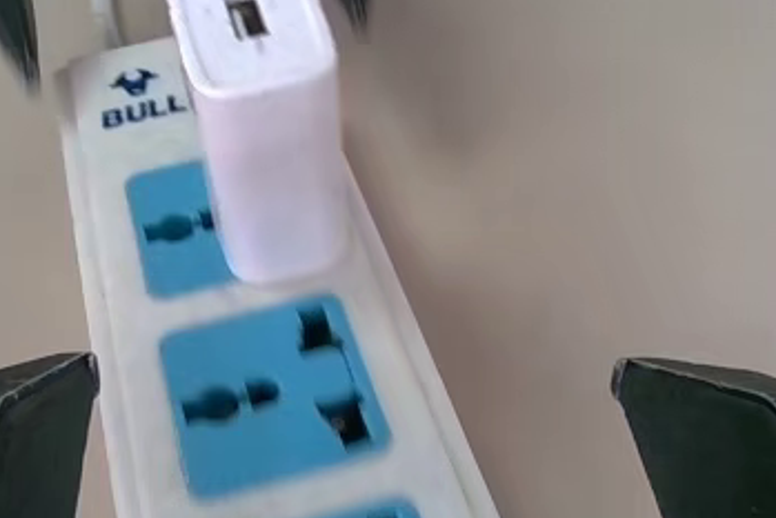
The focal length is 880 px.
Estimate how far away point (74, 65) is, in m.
0.20
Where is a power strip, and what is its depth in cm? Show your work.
Position in the image: (234, 481)
Opposite edges: (115, 497), (433, 363)
Size in pixels = √((433 − 115)² + (497 − 363)²) = 345 px
True size ≈ 5.7 cm
Distance from the camera = focal length × true size ÷ size in pixels = 880 × 5.7 ÷ 345 = 14.5 cm
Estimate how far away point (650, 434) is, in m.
0.10
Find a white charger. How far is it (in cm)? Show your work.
Position in the image: (247, 21)
Opposite edges: (198, 126), (337, 95)
Size in pixels = √((337 − 198)² + (126 − 95)²) = 142 px
True size ≈ 2.2 cm
Distance from the camera = focal length × true size ÷ size in pixels = 880 × 2.2 ÷ 142 = 13.6 cm
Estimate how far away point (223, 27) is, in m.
0.14
